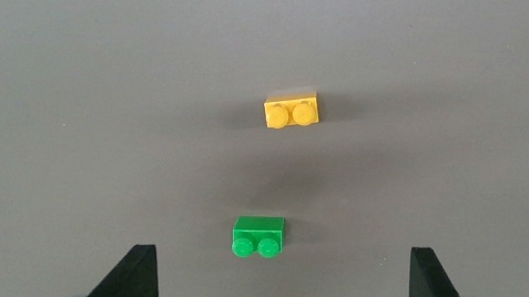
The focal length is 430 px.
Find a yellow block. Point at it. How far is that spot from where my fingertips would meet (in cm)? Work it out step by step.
Where the fingertips would meet: pixel (285, 256), depth: about 16.4 cm
Yellow block: pixel (288, 111), depth: about 51.9 cm
Ahead = object depth - fingertip depth = 51.9 - 16.4 = 35.5 cm
Right of the fingertips: about -1.9 cm
Down from the fingertips: about -4.2 cm
Distance = sqrt(ahead^2 + right^2 + down^2) = sqrt(35.5^2 + (-1.9)^2 + (-4.2)^2) = 35.8 cm
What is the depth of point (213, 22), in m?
0.530
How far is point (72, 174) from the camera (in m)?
0.569
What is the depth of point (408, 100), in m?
0.548
